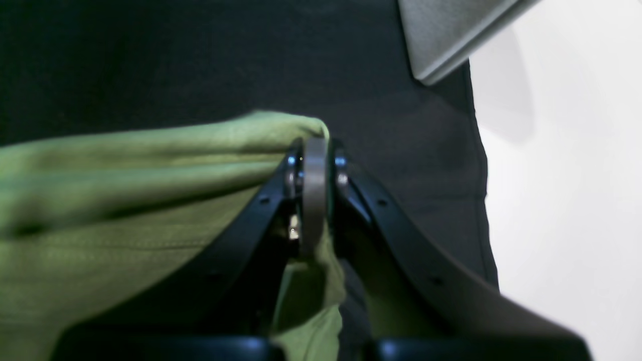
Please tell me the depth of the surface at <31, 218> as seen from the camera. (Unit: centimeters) 15.4 cm.
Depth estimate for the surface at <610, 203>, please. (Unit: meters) 0.329 m.
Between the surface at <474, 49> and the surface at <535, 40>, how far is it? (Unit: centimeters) 20.5 cm.
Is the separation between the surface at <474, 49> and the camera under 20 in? Yes.
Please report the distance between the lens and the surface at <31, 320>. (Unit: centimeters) 15.0 cm.
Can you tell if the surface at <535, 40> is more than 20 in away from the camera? No.
